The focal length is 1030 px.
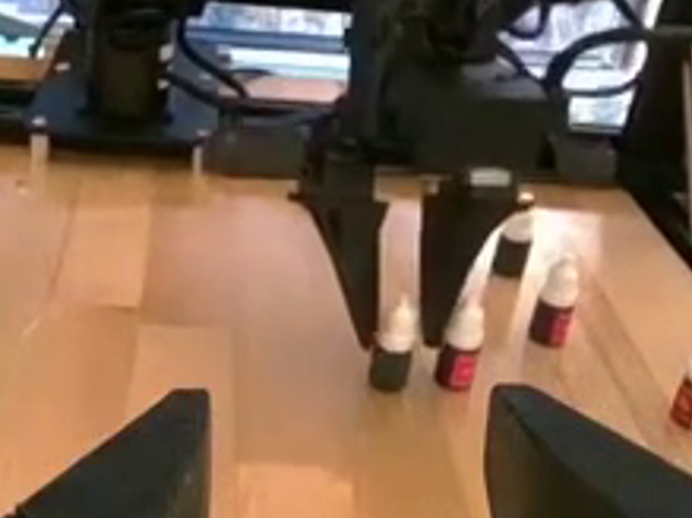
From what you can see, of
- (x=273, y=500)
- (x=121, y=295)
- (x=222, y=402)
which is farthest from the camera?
(x=121, y=295)

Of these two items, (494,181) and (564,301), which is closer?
(494,181)

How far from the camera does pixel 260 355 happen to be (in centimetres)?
50.9

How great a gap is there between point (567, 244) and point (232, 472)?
318 millimetres

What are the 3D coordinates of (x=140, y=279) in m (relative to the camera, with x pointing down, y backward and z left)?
(0.011, -0.555, 0.114)

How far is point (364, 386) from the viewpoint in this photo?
499 millimetres

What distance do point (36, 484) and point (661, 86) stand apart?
507 millimetres

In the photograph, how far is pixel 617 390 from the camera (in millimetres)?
531

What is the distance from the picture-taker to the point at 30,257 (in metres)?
0.56

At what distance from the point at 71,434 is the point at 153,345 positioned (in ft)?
0.26

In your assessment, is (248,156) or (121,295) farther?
(248,156)

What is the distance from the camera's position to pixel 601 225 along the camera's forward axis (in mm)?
701

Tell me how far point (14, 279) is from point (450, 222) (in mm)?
234

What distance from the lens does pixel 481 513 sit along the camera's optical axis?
43.6 cm

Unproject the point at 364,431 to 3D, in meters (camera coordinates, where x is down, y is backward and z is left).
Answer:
(0.078, -0.469, -0.007)

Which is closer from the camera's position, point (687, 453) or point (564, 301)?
point (687, 453)

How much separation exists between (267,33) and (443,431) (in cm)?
62.3

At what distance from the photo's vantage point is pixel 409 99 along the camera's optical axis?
434 mm

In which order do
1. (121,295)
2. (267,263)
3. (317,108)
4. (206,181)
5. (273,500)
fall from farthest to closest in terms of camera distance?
1. (317,108)
2. (206,181)
3. (267,263)
4. (121,295)
5. (273,500)

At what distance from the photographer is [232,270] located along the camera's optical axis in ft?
1.89

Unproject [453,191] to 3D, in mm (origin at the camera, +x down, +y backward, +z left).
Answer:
(-31, -475, -47)

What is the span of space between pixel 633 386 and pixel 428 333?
11.5cm

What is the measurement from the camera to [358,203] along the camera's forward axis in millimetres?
455
